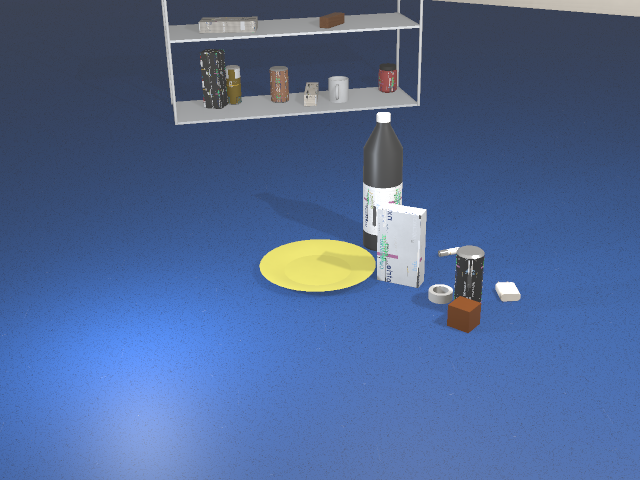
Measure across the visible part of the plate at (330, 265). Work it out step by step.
True size ≈ 25.0 cm
Edge pixels: (260, 265), (375, 265)
Size in the image = 375 - 260 = 115 px
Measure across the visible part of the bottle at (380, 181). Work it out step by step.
True size ≈ 8.4 cm
Edge pixels: (363, 181), (401, 181)
Size in the image = 401 - 363 = 38 px
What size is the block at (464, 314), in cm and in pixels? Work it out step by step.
True size ≈ 6.3 cm
Edge pixels: (448, 309), (479, 319)
Size in the image = √((479 - 448)² + (319 - 309)²) = 33 px
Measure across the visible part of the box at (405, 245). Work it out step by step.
True size ≈ 10.0 cm
Edge pixels: (377, 244), (424, 246)
Size in the image = √((424 - 377)² + (246 - 244)²) = 47 px
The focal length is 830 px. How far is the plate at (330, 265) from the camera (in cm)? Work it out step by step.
Depth = focal length · true size / size in the image = 830 · 25.0 / 115 = 180.4 cm
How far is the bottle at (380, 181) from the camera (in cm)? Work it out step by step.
Depth = focal length · true size / size in the image = 830 · 8.4 / 38 = 183.5 cm
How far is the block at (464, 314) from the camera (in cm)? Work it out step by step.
Depth = focal length · true size / size in the image = 830 · 6.3 / 33 = 158.5 cm
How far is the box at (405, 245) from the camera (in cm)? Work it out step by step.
Depth = focal length · true size / size in the image = 830 · 10.0 / 47 = 176.6 cm
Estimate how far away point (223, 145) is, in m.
2.611
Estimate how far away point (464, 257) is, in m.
1.571
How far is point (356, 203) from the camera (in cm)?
216.1
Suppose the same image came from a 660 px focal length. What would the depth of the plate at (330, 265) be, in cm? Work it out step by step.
Depth = focal length · true size / size in the image = 660 · 25.0 / 115 = 143.5 cm
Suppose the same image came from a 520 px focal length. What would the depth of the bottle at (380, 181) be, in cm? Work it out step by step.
Depth = focal length · true size / size in the image = 520 · 8.4 / 38 = 114.9 cm
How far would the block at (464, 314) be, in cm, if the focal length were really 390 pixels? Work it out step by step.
Depth = focal length · true size / size in the image = 390 · 6.3 / 33 = 74.5 cm
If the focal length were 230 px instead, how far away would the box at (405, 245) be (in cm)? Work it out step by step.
Depth = focal length · true size / size in the image = 230 · 10.0 / 47 = 48.9 cm
